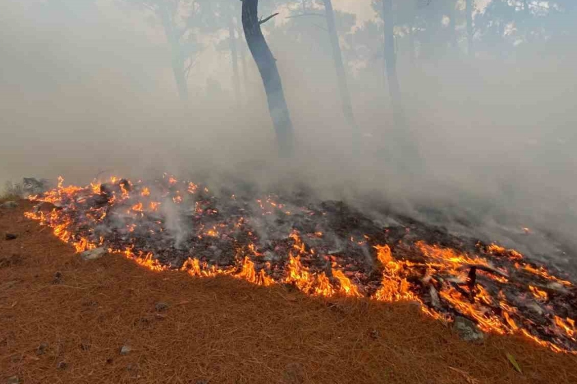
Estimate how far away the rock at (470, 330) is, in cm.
382.0
